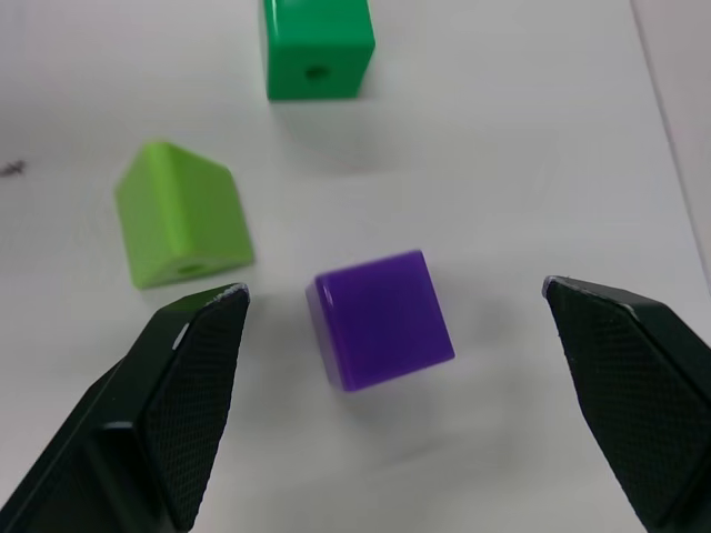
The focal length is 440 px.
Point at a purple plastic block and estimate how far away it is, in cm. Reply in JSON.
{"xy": [379, 322], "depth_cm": 10.9}
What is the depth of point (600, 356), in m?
0.081
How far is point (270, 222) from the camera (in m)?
0.134
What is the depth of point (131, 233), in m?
0.117
